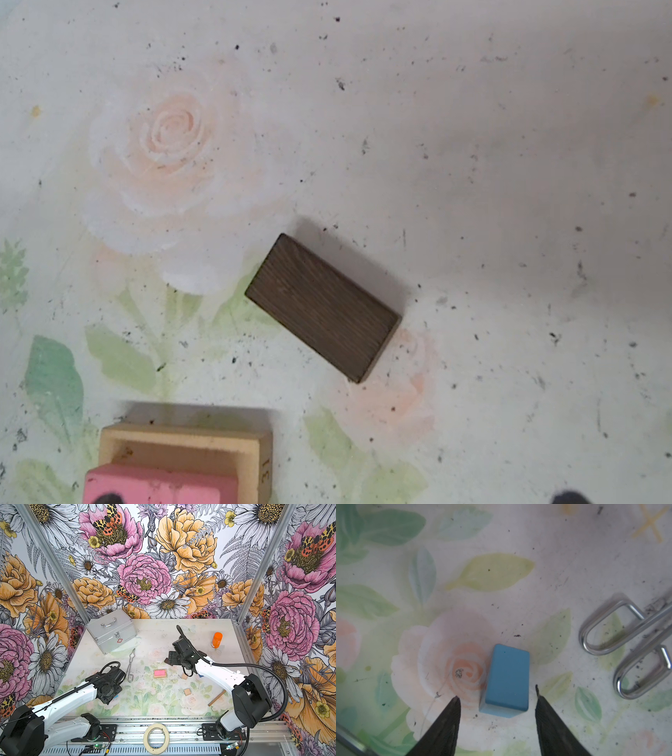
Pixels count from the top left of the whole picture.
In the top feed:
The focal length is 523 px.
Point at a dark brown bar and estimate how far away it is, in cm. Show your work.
Position in the image: (321, 317)
Endpoints: (260, 265), (381, 352)
Size in pixels = √((381 - 260)² + (352 - 265)²) = 149 px
Real size ≈ 6.0 cm
Distance = focal length × real size / size in pixels = 523 × 6.0 / 149 = 21.1 cm
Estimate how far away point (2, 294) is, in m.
0.271
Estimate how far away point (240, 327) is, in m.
0.233
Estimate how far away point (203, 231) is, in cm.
24.6
